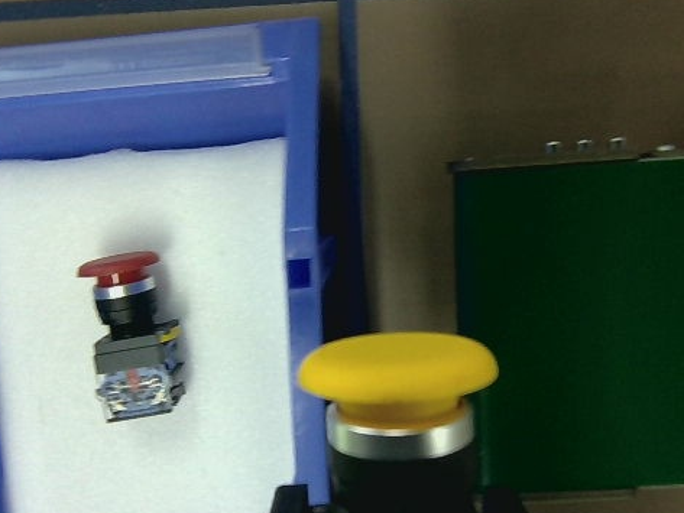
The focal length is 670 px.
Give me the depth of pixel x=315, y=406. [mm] 235 mm
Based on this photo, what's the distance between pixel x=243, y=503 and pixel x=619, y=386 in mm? 201 mm
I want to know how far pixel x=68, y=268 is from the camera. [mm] 348 mm
